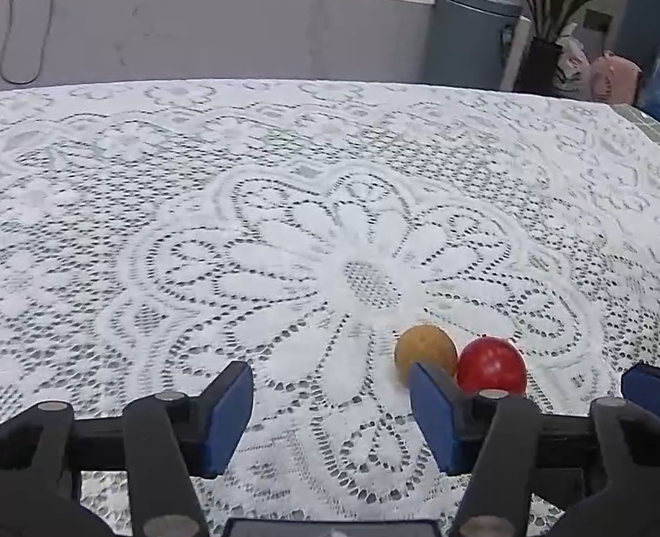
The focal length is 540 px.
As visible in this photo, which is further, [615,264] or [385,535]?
[615,264]

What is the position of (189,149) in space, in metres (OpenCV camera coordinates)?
(-0.097, -0.081, 0.357)

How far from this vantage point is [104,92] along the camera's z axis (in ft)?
1.371

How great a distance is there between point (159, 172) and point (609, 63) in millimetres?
2134

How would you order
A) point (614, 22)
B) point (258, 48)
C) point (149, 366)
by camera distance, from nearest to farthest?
point (149, 366), point (258, 48), point (614, 22)

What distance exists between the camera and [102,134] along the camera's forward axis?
35.9cm

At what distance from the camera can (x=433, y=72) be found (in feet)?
5.002

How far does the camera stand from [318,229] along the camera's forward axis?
303mm

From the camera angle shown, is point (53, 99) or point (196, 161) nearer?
point (196, 161)

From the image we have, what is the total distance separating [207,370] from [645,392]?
170 mm

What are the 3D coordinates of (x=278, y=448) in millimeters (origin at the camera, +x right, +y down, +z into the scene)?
(-19, 67, 193)

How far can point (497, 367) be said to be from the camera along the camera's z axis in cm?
20.8

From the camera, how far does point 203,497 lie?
172mm

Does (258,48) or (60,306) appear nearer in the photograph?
(60,306)

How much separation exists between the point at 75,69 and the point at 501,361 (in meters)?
1.455

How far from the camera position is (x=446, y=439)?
0.371 feet

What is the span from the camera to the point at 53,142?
342mm

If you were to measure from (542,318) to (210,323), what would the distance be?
0.171m

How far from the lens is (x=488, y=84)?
1479mm

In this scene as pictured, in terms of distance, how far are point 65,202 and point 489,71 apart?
1420 mm

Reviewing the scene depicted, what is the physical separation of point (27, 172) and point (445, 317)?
0.273 meters

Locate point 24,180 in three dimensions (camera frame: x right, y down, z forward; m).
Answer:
(-0.195, -0.054, 0.301)

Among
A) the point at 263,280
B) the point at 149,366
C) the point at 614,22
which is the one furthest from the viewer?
the point at 614,22
